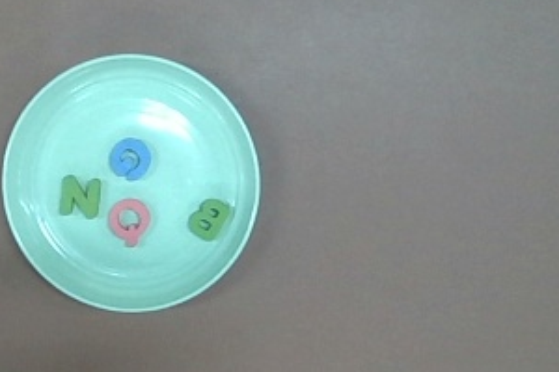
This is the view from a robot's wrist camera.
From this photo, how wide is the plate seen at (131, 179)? 7.8 in
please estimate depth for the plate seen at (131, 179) 22.7 in
